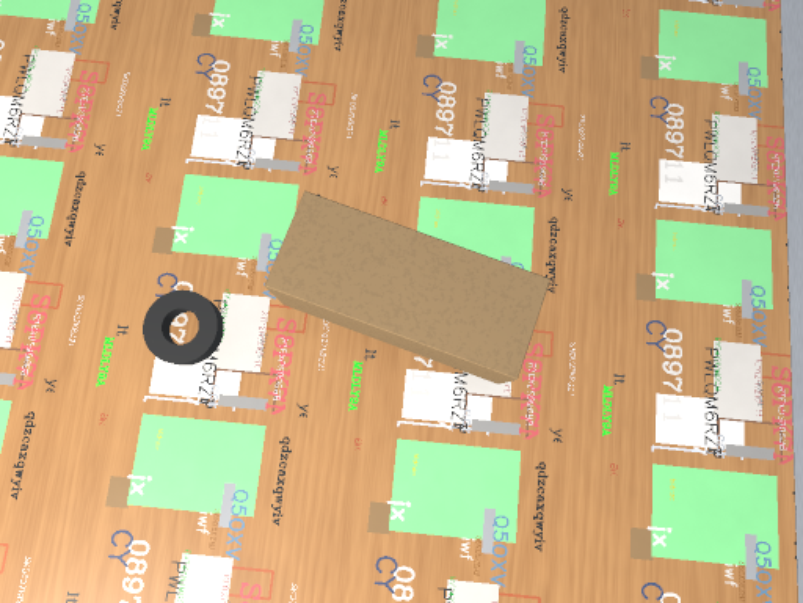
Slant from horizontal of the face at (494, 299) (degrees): 0
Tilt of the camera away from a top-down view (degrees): 11
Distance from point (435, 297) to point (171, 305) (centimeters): 23.5
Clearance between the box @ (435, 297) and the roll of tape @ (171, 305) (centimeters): 5.6
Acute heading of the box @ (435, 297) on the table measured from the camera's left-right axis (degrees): 20
